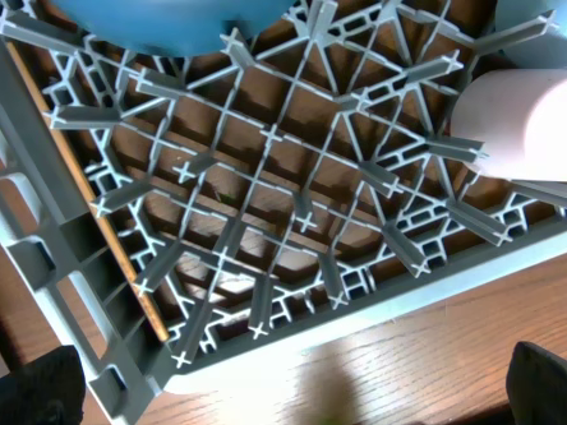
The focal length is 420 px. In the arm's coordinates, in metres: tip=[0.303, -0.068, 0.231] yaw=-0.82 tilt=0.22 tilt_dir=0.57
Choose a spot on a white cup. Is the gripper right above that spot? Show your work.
White cup: at (549, 116)
Going straight down, the gripper lands at: (287, 207)
Error right in the image ≈ 0.136 m
Error up in the image ≈ 0.066 m
Image right, in the arm's axes = (cos(yaw), sin(yaw)) = (cos(-0.82), sin(-0.82)) = (0.682, -0.731)
Image up, in the arm's axes = (-sin(yaw), cos(yaw)) = (0.731, 0.682)
Move = error right × image right + error up × image up = 0.136 × (0.682, -0.731) + 0.066 × (0.731, 0.682) = (0.141, -0.054) m
Target = tip + move = (0.303, -0.068) + (0.141, -0.054) = (0.444, -0.122) m
Distance to move = √(0.141² + (-0.054)²) = 0.151 m
Lined up (within 0.02 m)? 0.151 ≥ 0.02, so no
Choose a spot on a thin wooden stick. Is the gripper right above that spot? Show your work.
Thin wooden stick: at (61, 142)
Going straight down, the gripper lands at: (287, 207)
Error right in the image ≈ -0.159 m
Error up in the image ≈ 0.051 m
Image right, in the arm's axes = (cos(yaw), sin(yaw)) = (cos(-0.82), sin(-0.82)) = (0.682, -0.731)
Image up, in the arm's axes = (-sin(yaw), cos(yaw)) = (0.731, 0.682)
Move = error right × image right + error up × image up = -0.159 × (0.682, -0.731) + 0.051 × (0.731, 0.682) = (-0.071, 0.151) m
Target = tip + move = (0.303, -0.068) + (-0.071, 0.151) = (0.232, 0.083) m
Distance to move = √((-0.071)² + 0.151²) = 0.167 m
Lined up (within 0.02 m)? 0.167 ≥ 0.02, so no
